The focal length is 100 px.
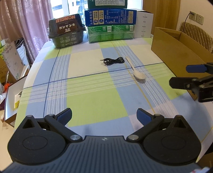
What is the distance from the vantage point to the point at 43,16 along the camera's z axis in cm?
94.1

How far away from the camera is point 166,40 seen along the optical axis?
31.9 centimetres

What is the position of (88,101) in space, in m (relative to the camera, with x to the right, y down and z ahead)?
(-0.044, 0.043, 0.264)

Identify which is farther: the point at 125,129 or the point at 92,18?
the point at 92,18

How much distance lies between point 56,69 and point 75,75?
9.9 cm

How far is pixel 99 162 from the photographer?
4.0cm

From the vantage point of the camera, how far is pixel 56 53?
1.484 ft

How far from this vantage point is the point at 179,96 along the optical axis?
257 mm

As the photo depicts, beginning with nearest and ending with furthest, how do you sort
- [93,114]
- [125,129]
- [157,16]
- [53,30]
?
[125,129]
[93,114]
[53,30]
[157,16]

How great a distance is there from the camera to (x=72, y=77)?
13.01 inches

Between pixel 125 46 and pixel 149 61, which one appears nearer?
pixel 149 61

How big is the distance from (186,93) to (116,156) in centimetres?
35.6

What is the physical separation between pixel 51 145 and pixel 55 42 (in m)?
0.533

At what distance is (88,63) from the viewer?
0.381 metres

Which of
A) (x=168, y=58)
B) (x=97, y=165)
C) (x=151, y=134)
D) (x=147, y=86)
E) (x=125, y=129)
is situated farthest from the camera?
(x=168, y=58)

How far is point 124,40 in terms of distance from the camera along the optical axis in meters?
0.525

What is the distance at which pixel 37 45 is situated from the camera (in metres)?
1.176

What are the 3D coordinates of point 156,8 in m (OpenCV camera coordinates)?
(0.435, -0.647, 0.565)

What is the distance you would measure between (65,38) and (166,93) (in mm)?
510

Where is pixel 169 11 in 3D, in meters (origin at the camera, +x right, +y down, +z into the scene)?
(0.614, -0.697, 0.594)

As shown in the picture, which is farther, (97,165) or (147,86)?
(147,86)

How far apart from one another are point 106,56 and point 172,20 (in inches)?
35.54

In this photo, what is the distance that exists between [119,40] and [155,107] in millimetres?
422
